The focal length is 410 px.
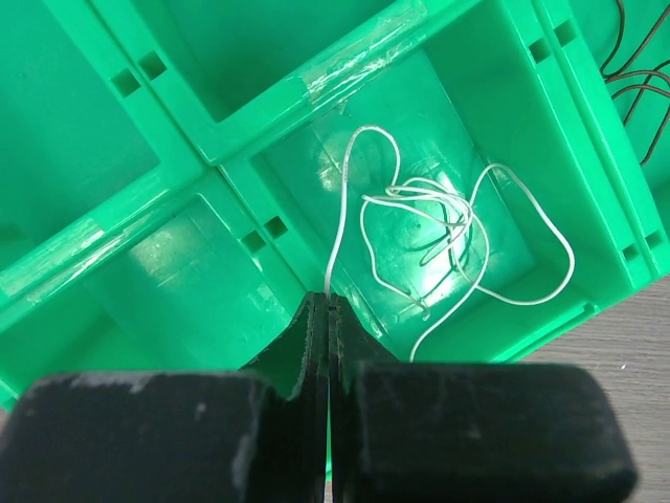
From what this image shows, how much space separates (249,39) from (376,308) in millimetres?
156

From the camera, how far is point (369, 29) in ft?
0.416

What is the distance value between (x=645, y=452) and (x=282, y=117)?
13.61 inches

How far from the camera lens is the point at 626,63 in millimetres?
212

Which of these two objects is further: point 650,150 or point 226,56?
point 650,150

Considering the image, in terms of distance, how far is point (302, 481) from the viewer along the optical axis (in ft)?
0.215

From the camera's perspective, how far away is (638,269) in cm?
16.6

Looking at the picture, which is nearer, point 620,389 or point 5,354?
point 5,354

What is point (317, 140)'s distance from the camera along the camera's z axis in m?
0.213

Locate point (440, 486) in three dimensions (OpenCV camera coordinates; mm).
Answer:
(7, 17, 29)

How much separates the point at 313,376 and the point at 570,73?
0.459 feet

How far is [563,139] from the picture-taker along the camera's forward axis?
0.152m

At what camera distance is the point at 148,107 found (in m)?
0.127

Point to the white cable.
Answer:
(420, 204)

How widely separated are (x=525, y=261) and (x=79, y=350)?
0.241 meters

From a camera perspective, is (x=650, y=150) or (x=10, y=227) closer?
(x=10, y=227)

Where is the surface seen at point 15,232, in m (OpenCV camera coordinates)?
(-0.160, -0.011, 0.203)

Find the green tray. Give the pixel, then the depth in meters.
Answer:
[314, 94], 0.131 meters

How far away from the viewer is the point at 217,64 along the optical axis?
0.199m
